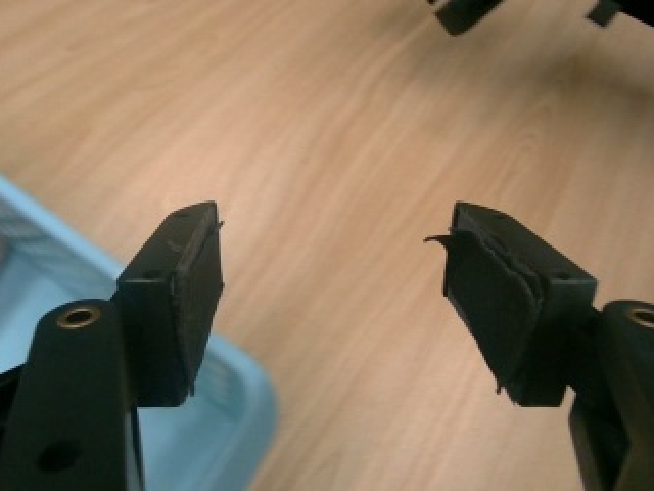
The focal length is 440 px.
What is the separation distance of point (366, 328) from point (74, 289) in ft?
0.481

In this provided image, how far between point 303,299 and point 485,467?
119 millimetres

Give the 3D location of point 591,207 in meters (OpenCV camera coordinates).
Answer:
(0.180, -0.026, 0.311)

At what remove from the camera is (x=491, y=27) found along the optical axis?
1.315 ft

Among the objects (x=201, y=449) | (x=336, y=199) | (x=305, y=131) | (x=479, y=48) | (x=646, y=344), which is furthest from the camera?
(x=479, y=48)

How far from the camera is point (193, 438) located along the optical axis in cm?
19.4

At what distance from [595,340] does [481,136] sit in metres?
0.280

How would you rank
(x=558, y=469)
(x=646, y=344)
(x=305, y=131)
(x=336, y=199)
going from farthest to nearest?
1. (x=305, y=131)
2. (x=336, y=199)
3. (x=558, y=469)
4. (x=646, y=344)

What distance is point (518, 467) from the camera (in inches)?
8.56

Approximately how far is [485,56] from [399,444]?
12.59 inches

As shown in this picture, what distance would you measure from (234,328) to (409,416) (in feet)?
0.320

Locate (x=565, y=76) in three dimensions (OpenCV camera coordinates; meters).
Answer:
(0.200, -0.142, 0.382)

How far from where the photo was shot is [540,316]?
76mm

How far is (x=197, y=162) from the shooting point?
0.887ft

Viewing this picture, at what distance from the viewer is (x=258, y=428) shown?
12.8cm

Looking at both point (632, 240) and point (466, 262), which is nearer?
point (466, 262)

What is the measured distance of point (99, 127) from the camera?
0.271 metres

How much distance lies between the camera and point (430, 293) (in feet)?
0.836

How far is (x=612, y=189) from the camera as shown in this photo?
32.3 centimetres

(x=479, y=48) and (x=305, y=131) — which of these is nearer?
(x=305, y=131)

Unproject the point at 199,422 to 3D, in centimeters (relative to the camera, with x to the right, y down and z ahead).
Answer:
(-5.8, 8.0, 19.8)

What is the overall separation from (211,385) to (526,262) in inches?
5.42

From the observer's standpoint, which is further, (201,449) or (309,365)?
(309,365)
